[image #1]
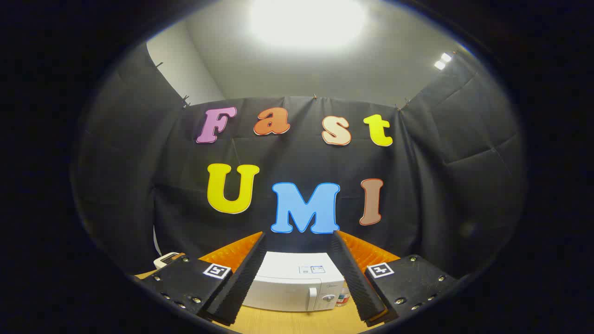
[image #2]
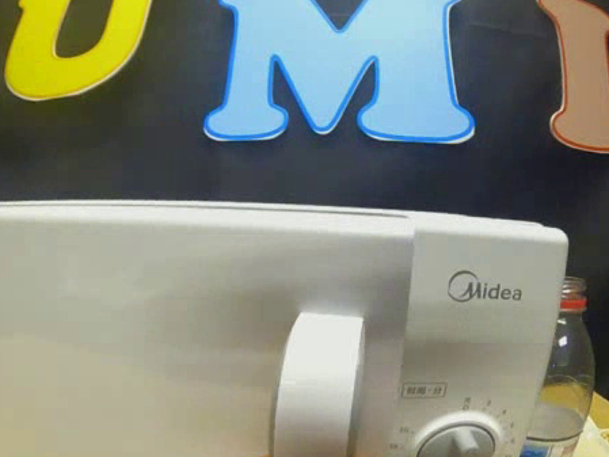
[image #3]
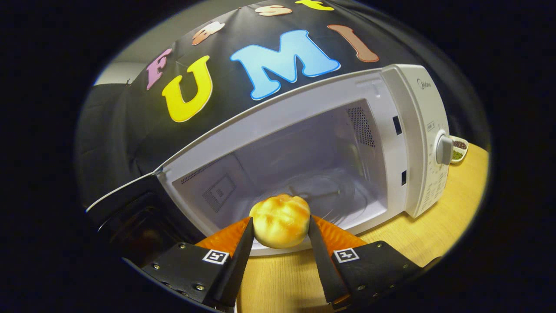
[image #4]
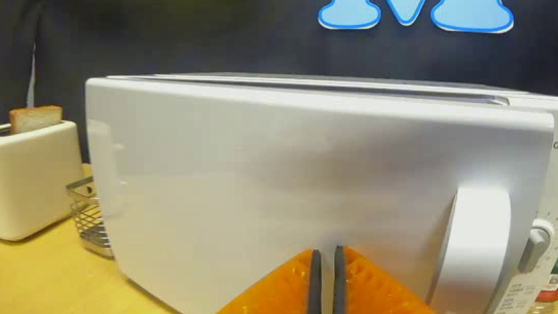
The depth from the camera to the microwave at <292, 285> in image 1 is thirty-three centimetres.
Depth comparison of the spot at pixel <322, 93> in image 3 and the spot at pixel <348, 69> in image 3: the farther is the spot at pixel <348, 69> in image 3.
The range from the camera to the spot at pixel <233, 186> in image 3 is thirty centimetres.
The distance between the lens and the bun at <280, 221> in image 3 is twelve centimetres.
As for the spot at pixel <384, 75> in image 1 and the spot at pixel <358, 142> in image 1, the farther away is the spot at pixel <384, 75> in image 1.
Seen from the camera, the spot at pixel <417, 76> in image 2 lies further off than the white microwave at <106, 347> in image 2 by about thirty-nine centimetres.
